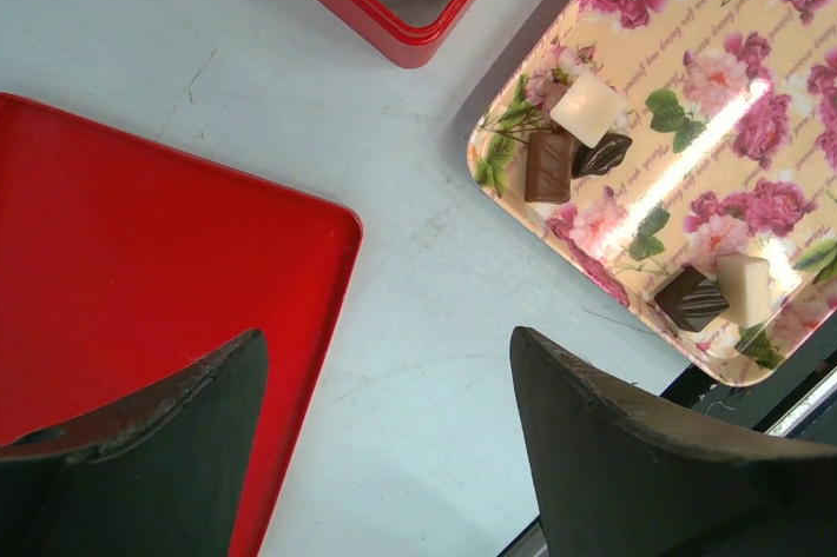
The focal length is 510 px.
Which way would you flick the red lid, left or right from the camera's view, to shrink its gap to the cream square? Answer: Right
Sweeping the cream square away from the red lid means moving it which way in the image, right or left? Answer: Right
